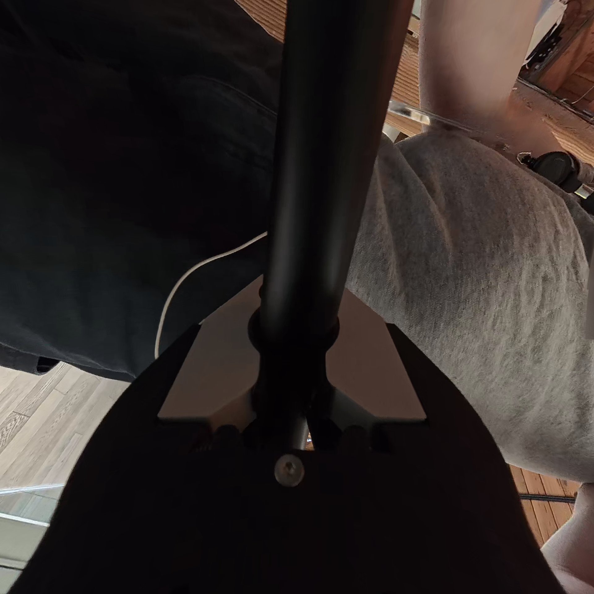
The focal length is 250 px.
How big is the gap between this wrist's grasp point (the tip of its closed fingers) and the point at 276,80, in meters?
0.181

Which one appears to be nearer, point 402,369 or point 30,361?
point 402,369

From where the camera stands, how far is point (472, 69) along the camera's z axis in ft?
0.712

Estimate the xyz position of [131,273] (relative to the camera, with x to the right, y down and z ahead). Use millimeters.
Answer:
(-125, -18, 187)

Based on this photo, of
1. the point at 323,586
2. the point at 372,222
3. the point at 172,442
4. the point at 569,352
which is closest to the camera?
the point at 323,586

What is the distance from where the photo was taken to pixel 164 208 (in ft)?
0.601

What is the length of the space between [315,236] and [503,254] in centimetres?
19.1

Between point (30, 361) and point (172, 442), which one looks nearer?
point (172, 442)

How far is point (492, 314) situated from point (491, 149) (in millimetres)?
174

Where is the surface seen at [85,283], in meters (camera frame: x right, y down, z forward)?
(-0.155, -0.010, 0.183)

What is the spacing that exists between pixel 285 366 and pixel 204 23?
0.281 meters

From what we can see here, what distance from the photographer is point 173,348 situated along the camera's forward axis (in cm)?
8.4

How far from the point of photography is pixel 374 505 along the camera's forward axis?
1.79 inches

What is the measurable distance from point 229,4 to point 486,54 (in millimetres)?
228

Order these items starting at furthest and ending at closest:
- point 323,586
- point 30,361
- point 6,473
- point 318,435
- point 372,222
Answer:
point 6,473
point 30,361
point 372,222
point 318,435
point 323,586

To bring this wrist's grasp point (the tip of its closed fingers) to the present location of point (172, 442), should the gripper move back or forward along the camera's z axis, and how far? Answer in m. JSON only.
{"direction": "back", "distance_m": 0.094}

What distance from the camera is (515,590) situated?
37mm

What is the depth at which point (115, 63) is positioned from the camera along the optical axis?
17.9 centimetres

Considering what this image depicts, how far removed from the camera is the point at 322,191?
0.062 m

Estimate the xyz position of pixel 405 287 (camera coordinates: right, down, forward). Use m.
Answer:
(0.080, -0.007, 0.185)

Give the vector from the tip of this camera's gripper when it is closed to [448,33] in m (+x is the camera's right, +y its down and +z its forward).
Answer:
(0.124, -0.200, 0.050)

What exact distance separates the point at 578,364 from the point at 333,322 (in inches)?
9.48

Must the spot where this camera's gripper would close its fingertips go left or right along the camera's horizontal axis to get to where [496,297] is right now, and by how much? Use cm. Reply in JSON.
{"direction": "right", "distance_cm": 14.7}

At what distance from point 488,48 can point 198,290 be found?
1.012 ft

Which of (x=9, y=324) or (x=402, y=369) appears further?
(x=9, y=324)

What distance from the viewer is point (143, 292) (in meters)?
0.193

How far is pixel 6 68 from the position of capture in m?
0.161
